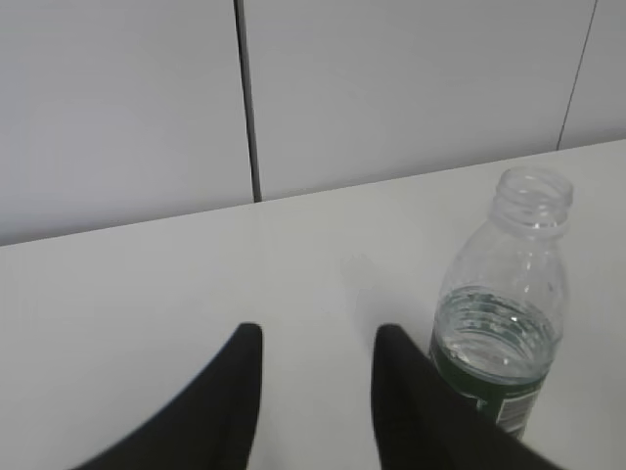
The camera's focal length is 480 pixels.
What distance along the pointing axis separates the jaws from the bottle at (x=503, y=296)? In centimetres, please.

9.4 cm

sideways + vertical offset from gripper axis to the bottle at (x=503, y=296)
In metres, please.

right by 0.084 m, then down by 0.040 m

